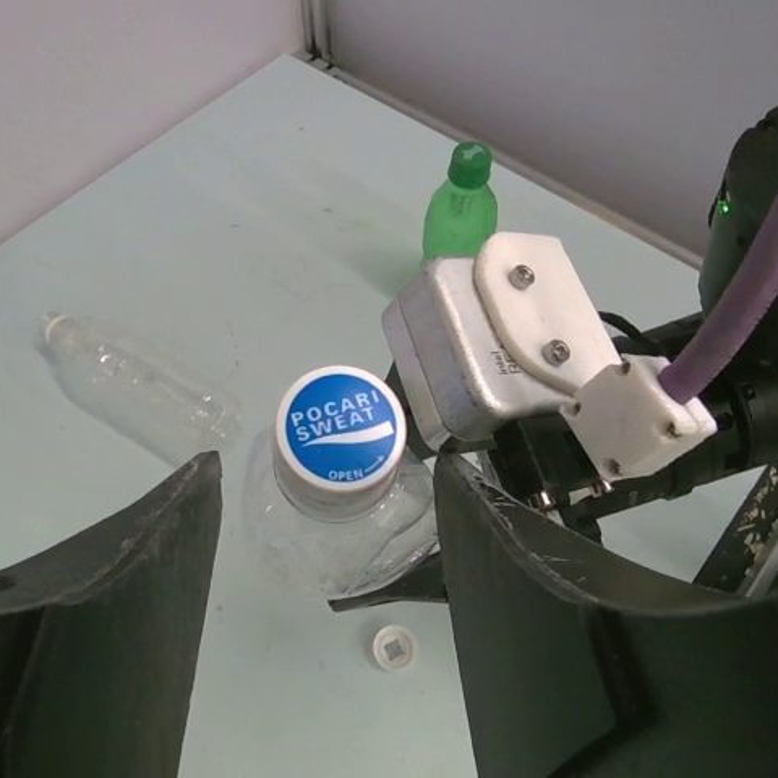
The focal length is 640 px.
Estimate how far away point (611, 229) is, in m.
0.637
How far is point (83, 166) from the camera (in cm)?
69.8
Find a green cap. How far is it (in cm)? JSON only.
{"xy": [470, 158], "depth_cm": 46.6}
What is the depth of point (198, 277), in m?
0.631
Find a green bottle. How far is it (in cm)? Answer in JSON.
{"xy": [461, 222], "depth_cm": 50.9}
